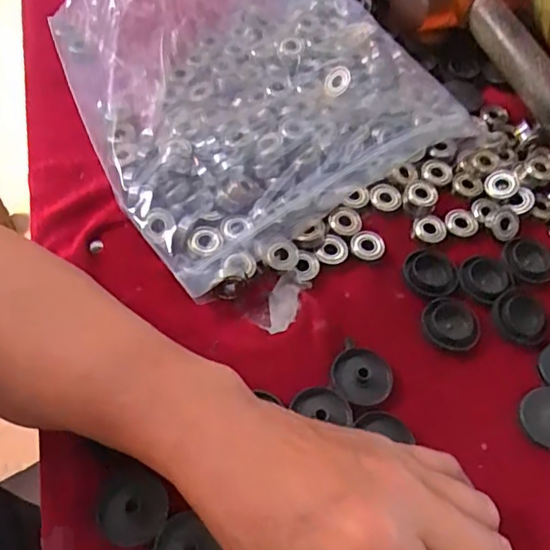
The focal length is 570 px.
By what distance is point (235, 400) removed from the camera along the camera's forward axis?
24.3 cm

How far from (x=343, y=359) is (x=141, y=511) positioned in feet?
0.435

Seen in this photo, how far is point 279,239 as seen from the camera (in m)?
0.344

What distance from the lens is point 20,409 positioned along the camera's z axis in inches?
10.50

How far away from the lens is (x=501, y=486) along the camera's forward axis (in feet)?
0.980

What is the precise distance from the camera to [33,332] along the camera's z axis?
0.854 ft

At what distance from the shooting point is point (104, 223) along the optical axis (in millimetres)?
352

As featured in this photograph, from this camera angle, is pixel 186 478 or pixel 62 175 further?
pixel 62 175

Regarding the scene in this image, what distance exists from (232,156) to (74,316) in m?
0.149

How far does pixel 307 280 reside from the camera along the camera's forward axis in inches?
13.60

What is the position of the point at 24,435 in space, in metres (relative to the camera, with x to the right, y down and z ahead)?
(-0.439, 0.282, 0.977)

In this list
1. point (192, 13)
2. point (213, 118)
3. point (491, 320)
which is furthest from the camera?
point (192, 13)

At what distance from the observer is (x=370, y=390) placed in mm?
314

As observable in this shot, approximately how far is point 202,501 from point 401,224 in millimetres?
228

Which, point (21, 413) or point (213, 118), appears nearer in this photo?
point (21, 413)

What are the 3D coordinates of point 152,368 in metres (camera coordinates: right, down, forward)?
(-0.054, 0.041, 0.249)

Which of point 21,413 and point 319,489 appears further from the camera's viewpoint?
point 21,413

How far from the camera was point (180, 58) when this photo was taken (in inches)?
16.51

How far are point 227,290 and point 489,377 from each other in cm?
15.5

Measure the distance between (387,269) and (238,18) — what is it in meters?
0.234

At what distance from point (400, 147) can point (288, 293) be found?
4.65 inches

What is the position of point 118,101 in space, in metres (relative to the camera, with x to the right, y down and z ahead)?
(-0.110, -0.121, 0.396)

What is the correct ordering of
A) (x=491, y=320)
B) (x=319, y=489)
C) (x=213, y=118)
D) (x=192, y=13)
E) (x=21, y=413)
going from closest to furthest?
(x=319, y=489)
(x=21, y=413)
(x=491, y=320)
(x=213, y=118)
(x=192, y=13)
